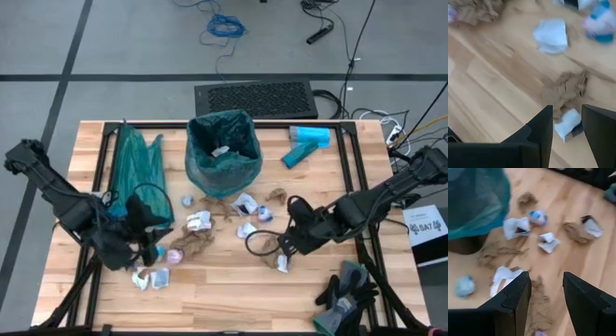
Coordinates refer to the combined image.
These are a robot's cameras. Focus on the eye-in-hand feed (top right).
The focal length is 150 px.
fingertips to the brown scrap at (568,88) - 5 inches.
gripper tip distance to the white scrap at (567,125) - 6 inches.
